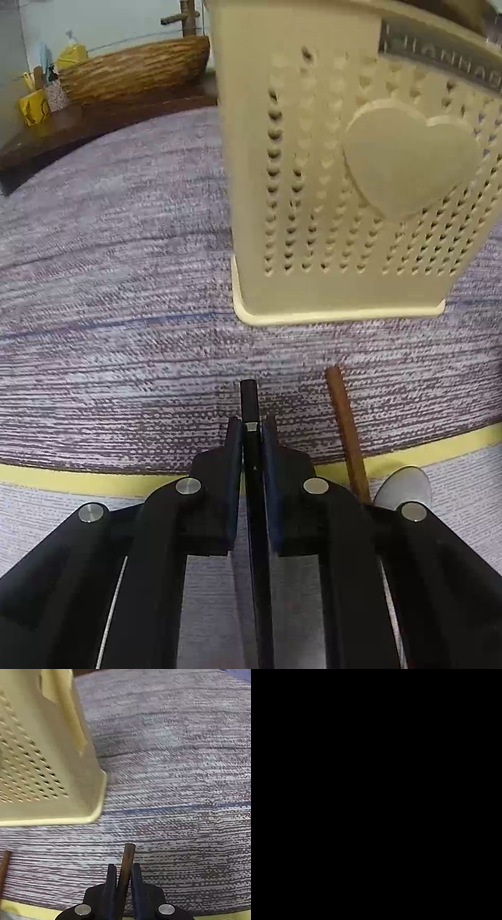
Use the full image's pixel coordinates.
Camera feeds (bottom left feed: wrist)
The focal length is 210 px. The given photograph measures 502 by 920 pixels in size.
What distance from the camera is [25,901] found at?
136 mm

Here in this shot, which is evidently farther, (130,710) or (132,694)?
(132,694)

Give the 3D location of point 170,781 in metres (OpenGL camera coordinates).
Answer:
(0.041, 0.013, -0.187)

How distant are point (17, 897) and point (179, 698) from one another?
1.078 feet

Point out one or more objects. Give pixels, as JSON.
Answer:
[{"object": "brown wooden utensil handle", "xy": [127, 859]}]

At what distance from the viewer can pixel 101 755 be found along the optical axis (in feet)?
0.756

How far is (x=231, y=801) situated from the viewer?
0.158 meters

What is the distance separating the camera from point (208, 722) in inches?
9.31

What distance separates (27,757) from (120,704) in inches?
9.11

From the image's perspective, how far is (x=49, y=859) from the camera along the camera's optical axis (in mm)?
158

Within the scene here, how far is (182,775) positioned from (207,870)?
92mm

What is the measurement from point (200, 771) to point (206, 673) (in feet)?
0.969

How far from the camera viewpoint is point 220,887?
118 millimetres

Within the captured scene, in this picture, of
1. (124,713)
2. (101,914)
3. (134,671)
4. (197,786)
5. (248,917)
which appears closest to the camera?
(101,914)

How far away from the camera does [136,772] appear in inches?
7.96

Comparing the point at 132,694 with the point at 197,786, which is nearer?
the point at 197,786

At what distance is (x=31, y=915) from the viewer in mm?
128

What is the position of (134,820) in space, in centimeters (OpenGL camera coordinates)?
(0.7, -2.1, -16.8)
